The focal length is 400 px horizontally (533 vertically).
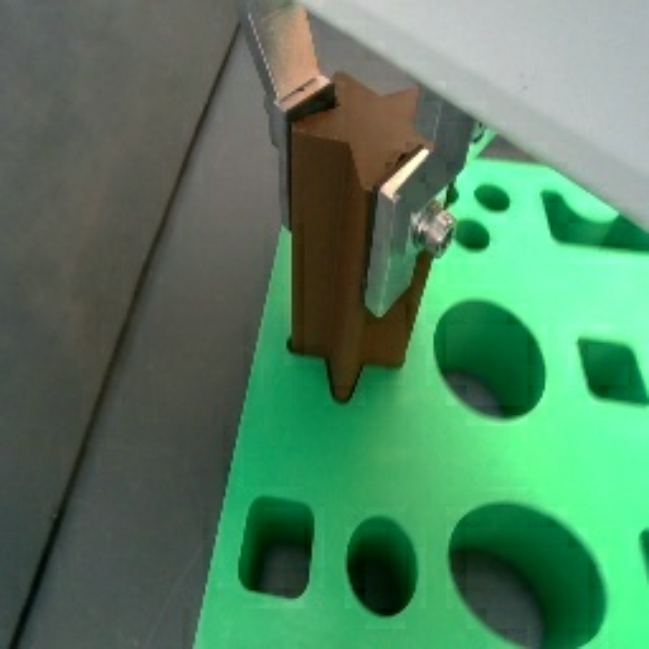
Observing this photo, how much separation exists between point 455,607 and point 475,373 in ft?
0.38

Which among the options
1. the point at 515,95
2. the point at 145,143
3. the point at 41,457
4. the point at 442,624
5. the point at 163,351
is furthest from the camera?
the point at 145,143

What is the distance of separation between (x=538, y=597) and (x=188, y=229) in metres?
0.28

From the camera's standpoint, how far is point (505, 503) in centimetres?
15.6

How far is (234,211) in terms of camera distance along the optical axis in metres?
0.31

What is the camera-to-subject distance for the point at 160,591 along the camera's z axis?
186 mm

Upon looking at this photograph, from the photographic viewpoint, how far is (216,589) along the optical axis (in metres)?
0.14

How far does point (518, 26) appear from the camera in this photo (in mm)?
61

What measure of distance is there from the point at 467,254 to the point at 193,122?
0.854 ft

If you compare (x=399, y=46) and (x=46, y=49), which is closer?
(x=399, y=46)

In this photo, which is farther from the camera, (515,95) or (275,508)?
(275,508)

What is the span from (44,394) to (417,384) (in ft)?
0.63

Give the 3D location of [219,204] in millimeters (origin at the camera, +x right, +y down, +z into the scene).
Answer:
(-78, -74, 317)

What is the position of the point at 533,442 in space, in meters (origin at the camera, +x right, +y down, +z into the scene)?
(0.092, 0.037, 0.167)

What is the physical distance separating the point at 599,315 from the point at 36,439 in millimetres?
289

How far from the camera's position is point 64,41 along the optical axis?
0.897 ft

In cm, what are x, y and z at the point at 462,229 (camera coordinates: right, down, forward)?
(8.7, -4.4, 23.7)

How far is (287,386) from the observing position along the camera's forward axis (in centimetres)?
18.1

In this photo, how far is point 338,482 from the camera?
0.16m

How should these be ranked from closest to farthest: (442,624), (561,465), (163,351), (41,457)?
(442,624) < (561,465) < (41,457) < (163,351)

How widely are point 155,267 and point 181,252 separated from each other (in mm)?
20

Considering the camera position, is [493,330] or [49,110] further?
[49,110]

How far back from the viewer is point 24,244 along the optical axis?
0.22 metres
